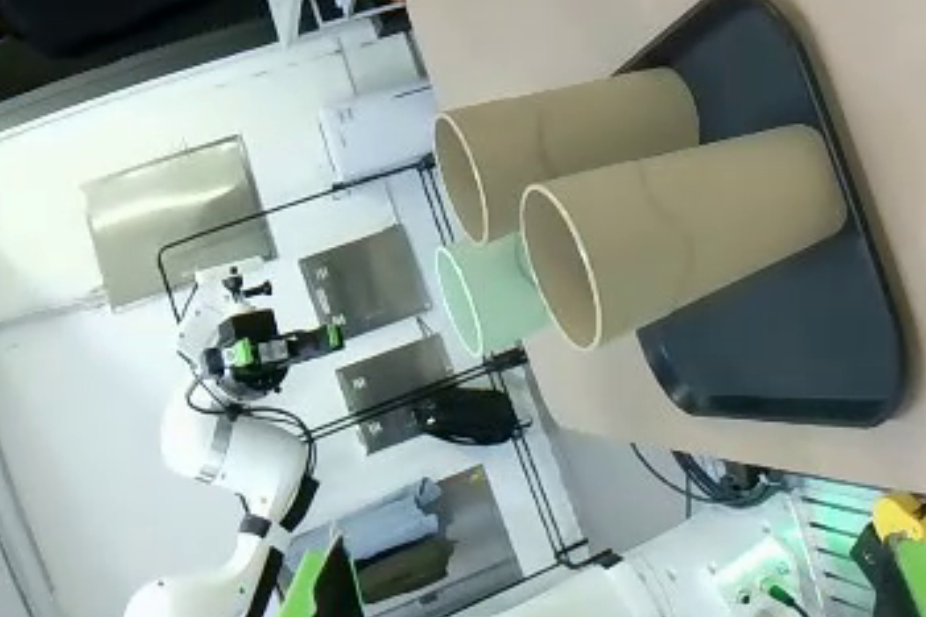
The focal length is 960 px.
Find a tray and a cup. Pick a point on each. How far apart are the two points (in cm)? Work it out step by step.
Tray: at (800, 341), depth ≈ 58.4 cm
Cup: at (631, 241), depth ≈ 43.6 cm
Offset in the image plane ≈ 12.1 cm
Depth offset = 58.4 − 43.6 = 14.8 cm
Total distance = √(offset in the image plane² + depth offset²) = √(12.1² + 14.8²) = 19.1 cm
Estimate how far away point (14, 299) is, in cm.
376.4
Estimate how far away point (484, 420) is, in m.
4.252
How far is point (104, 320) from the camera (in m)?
3.880
